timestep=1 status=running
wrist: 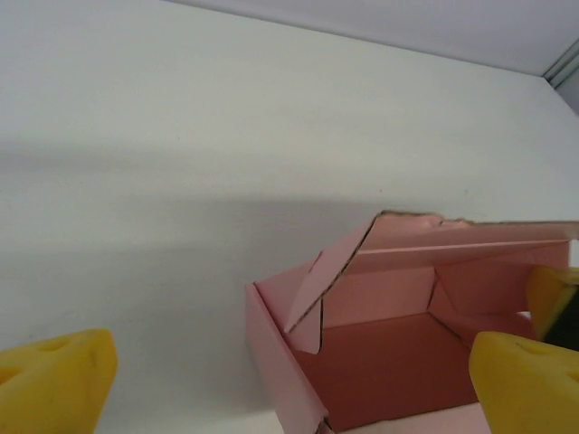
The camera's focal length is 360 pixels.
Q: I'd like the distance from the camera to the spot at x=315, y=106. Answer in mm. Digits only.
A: 380
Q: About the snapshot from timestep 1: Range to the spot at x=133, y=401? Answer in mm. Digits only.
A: 186
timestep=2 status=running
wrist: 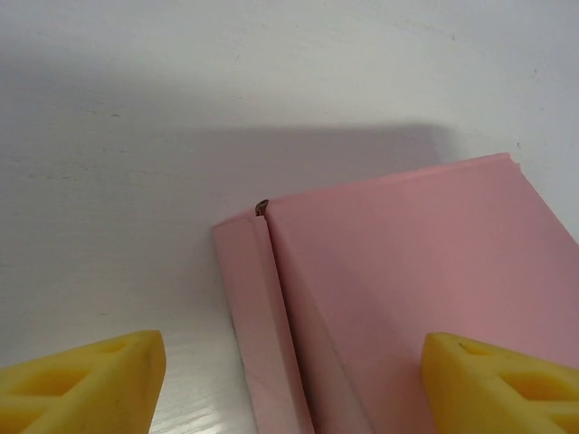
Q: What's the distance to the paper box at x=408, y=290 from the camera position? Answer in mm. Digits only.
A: 105
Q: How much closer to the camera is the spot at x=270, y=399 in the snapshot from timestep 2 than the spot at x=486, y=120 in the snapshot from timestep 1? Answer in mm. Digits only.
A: 361
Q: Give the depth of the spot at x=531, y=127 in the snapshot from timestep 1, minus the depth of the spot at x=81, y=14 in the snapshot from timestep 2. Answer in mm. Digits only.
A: 391
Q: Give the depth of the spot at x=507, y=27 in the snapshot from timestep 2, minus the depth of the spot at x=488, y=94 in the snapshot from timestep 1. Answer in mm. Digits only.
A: -261
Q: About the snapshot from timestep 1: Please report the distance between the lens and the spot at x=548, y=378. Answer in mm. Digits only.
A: 66
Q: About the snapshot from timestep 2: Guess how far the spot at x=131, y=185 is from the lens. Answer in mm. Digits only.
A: 119
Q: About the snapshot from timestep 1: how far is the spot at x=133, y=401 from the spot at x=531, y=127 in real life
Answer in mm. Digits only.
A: 586
